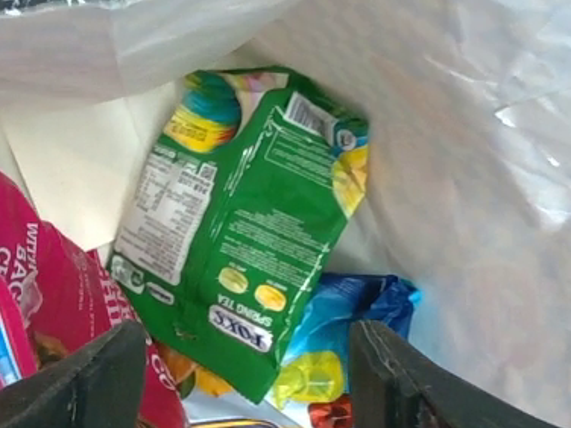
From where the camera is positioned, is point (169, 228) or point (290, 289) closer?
point (290, 289)

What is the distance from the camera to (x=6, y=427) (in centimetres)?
7.5

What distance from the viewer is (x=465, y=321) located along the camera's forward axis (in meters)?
0.304

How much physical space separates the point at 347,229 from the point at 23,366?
0.763ft

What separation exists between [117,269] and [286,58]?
0.166 metres

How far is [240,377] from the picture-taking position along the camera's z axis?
1.056ft

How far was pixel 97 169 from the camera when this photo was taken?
371mm

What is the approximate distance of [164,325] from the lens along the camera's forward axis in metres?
0.351

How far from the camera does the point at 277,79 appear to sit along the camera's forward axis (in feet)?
1.120

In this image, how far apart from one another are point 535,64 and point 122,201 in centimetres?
27.3

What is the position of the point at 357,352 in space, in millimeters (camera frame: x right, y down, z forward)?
(16, 32, 135)

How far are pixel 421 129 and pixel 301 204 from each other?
8.9 centimetres

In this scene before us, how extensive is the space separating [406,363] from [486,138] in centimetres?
12.6

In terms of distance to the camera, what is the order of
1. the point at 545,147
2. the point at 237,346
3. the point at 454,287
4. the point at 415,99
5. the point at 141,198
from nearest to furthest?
the point at 545,147, the point at 415,99, the point at 454,287, the point at 237,346, the point at 141,198

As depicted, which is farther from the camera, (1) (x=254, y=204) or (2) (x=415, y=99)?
(1) (x=254, y=204)

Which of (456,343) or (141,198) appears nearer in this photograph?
(456,343)

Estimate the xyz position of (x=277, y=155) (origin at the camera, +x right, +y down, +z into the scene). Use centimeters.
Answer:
(-0.5, -3.2, 33.6)

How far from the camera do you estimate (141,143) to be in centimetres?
37.3

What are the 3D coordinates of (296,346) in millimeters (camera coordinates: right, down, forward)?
(6, 75, 332)

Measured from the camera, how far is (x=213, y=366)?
12.89 inches

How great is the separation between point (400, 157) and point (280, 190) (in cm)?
7.0

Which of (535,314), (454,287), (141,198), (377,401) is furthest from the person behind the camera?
(141,198)

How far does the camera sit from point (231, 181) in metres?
0.338
